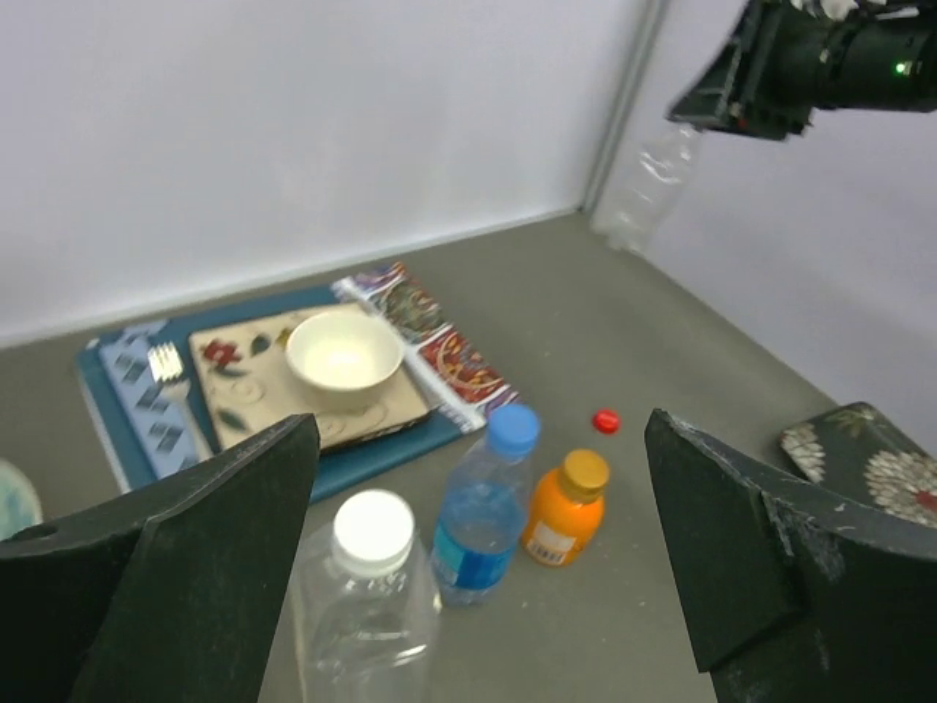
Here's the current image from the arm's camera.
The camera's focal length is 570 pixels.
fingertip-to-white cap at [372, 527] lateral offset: 2.1 inches left.
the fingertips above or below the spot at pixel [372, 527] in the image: Above.
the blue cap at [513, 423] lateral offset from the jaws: 0.8 inches right.
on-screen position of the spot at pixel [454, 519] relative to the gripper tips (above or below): Below.
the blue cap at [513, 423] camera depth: 14.1 inches.
